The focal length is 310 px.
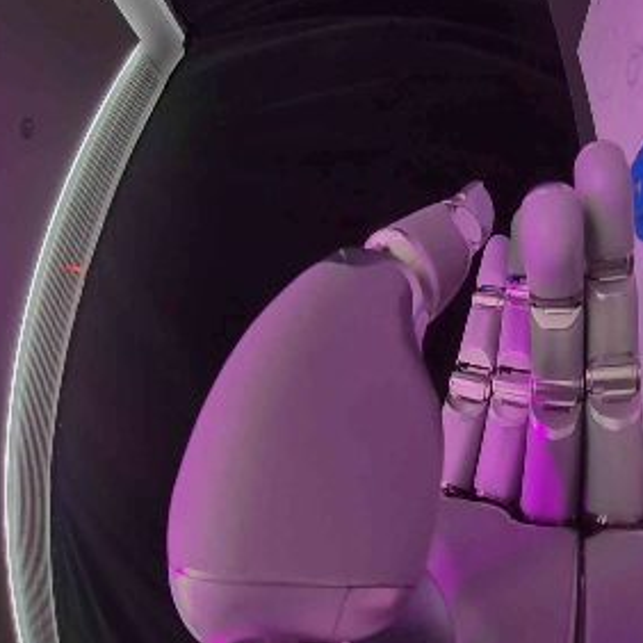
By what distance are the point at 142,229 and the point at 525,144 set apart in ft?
4.09

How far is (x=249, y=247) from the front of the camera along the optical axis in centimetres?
79.6

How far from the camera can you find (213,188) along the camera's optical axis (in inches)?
36.97

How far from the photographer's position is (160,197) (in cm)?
107.7

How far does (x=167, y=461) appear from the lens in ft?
2.55

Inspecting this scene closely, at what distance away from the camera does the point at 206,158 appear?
1.01m

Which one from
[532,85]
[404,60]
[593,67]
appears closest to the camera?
[593,67]

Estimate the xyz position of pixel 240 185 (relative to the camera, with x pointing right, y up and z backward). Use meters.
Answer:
(-0.248, 0.311, -0.881)

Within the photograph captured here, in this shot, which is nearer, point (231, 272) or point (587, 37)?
point (587, 37)

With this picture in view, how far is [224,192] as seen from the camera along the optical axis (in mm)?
906

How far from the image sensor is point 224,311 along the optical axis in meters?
0.79

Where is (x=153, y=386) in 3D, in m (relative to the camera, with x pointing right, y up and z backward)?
(-0.494, -0.147, -0.854)

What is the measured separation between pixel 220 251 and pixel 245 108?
1.505ft

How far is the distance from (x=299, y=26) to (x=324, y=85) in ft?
1.39

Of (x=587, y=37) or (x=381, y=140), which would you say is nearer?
(x=587, y=37)

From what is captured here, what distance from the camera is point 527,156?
1.772 feet

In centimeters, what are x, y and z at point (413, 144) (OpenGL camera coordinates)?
(20.4, 33.8, -66.3)

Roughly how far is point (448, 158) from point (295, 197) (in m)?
0.38

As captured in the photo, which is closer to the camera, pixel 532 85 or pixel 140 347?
pixel 532 85

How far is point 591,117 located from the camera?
0.21 metres

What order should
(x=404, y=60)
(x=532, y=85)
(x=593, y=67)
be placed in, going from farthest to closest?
1. (x=404, y=60)
2. (x=532, y=85)
3. (x=593, y=67)

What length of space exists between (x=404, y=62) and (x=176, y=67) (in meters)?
1.38

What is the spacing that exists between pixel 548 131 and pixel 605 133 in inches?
19.10
